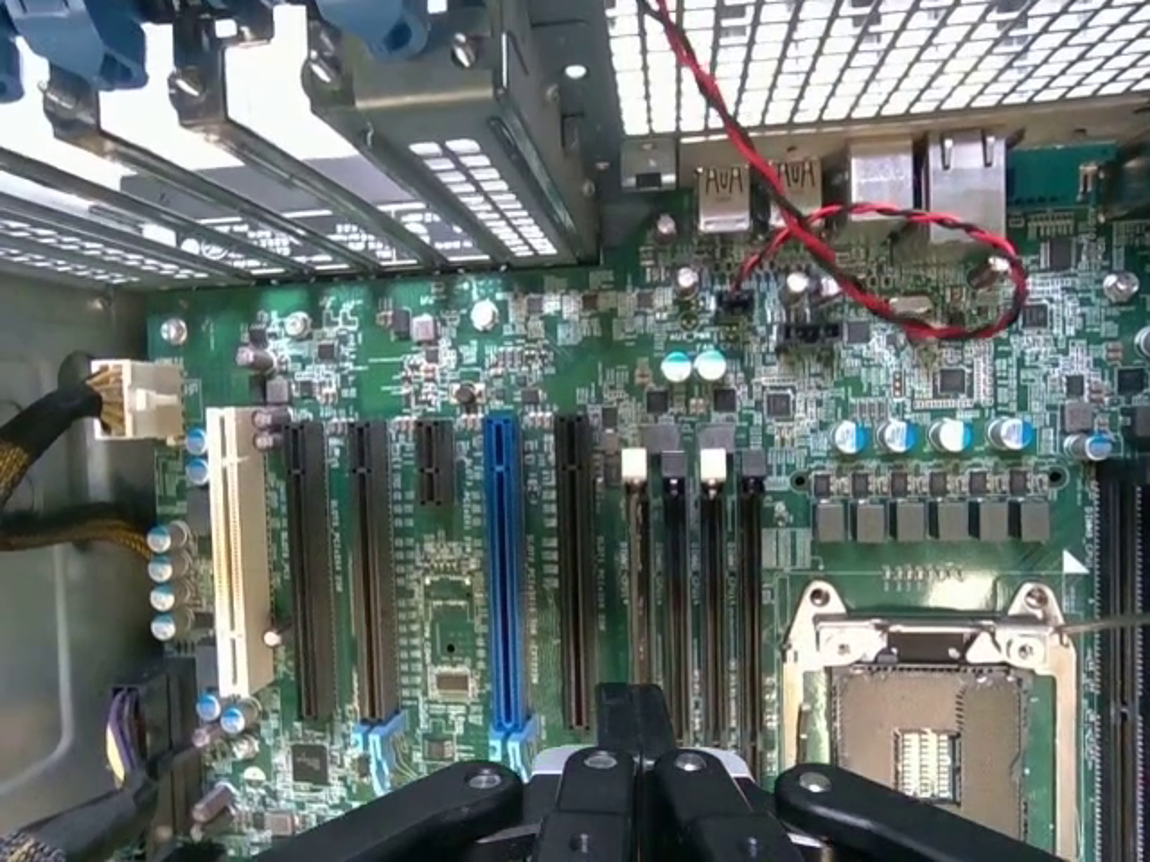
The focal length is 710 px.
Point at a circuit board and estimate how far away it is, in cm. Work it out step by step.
Pixel: (536, 367)
Edge pixels: (263, 504), (1095, 504)
Span in pixels = 1095 − 263 = 832 px
Real span ≈ 23.8 cm
Depth = focal length × real span ÷ span in pixels = 710 × 23.8 ÷ 832 = 20.3 cm
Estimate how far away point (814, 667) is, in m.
0.197
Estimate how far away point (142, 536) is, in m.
0.222
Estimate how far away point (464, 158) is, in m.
0.118
